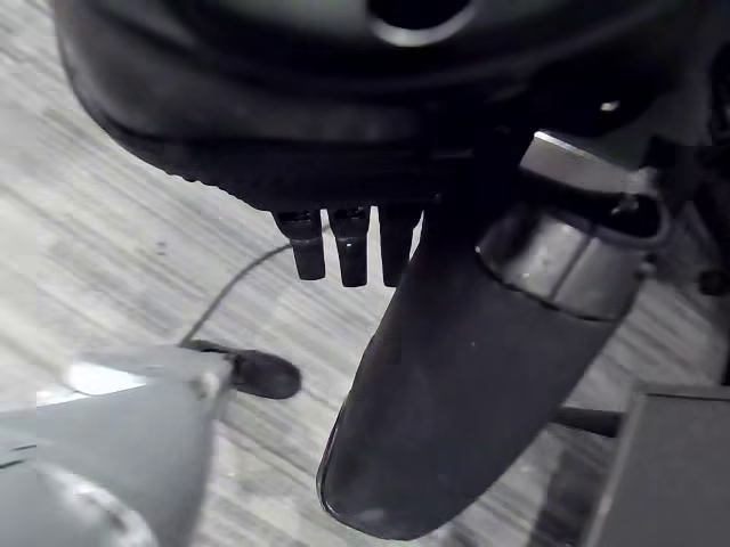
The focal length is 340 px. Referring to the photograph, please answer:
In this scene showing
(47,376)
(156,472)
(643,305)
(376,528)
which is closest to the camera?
(376,528)

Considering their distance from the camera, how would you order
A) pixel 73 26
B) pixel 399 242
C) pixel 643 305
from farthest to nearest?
pixel 643 305 > pixel 399 242 > pixel 73 26

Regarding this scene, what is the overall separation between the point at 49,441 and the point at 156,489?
55 mm

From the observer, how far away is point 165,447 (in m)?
0.21

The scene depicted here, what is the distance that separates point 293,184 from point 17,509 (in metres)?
0.17

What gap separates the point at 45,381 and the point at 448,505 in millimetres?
705

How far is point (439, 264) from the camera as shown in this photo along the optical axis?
6.6 centimetres

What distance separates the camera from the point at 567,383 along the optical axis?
2.78 inches

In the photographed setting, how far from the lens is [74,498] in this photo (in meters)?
0.15

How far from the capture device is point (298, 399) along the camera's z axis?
0.62 metres

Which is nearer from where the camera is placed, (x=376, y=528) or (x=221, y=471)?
(x=376, y=528)

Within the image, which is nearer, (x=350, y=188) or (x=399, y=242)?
(x=350, y=188)

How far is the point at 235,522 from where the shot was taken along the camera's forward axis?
0.57 meters

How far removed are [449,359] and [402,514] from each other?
0.156 ft

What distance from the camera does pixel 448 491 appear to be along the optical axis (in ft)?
0.27

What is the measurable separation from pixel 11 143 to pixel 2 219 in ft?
0.43

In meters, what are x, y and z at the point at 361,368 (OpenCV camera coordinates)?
(-0.006, 0.022, 0.095)

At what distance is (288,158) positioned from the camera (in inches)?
2.50

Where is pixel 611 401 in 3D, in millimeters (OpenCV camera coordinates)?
(500, 252, 776)

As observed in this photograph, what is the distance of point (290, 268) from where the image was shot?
0.65 metres

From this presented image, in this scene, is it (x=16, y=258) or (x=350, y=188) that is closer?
(x=350, y=188)

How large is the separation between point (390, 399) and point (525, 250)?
44 mm

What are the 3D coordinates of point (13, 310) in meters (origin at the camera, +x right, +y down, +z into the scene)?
(-0.578, 0.036, 0.534)
